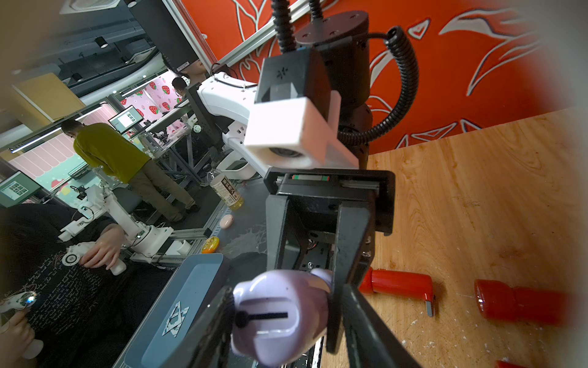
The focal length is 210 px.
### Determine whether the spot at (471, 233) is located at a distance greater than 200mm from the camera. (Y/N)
Y

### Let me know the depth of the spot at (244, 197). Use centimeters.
85.3cm

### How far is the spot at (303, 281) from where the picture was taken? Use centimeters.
9.3cm

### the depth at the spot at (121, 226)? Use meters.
0.820m

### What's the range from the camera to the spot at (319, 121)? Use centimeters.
10.1cm

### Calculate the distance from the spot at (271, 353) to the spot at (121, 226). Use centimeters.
99.5cm

